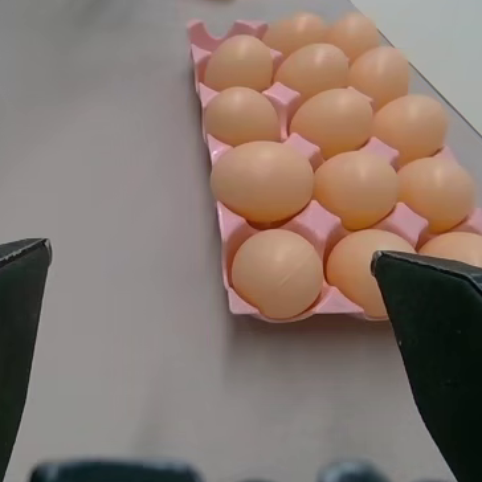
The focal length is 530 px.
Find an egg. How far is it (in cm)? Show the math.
Location: (274, 274)
Edge pixels: (242, 244), (314, 301)
Size in pixels = √((314 - 242)² + (301 - 244)²) = 92 px
Real size ≈ 3.9 cm
Depth = focal length × real size / size in pixels = 530 × 3.9 / 92 = 22.5 cm
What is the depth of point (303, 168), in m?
0.252
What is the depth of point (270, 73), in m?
0.325
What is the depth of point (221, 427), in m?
0.207
